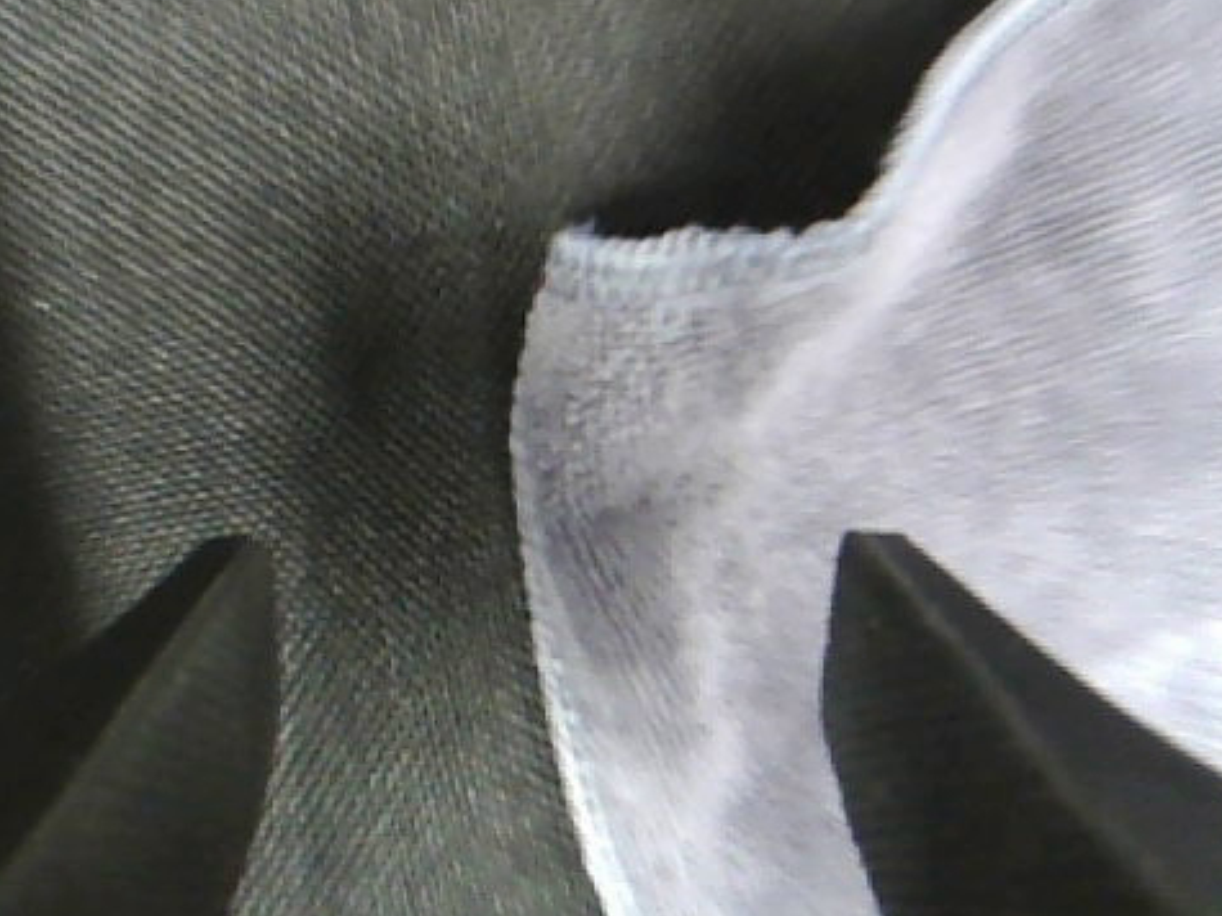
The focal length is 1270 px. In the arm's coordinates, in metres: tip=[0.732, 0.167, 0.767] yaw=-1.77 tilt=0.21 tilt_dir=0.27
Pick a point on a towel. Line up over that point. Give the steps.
Towel: at (760, 479)
Going straight down, the gripper lands at: (570, 505)
Error right in the picture ≈ 0.023 m
Error up in the picture ≈ 0.005 m
Picture right, in the arm's axes = (cos(yaw), sin(yaw)) = (cos(-1.77), sin(-1.77)) = (-0.198, -0.980)
Picture up, in the arm's axes = (-sin(yaw), cos(yaw)) = (0.980, -0.198)
Move = error right × picture right + error up × picture up = 0.023 × (-0.198, -0.980) + 0.005 × (0.980, -0.198) = (0.000, -0.024) m
New position = tip + move = (0.732, 0.167) + (0.000, -0.024) = (0.732, 0.143) m
Length of the move = √(0.000² + (-0.024)²) = 0.024 m
Lined up already (within 0.02 m)? 0.024 ≥ 0.02, so no
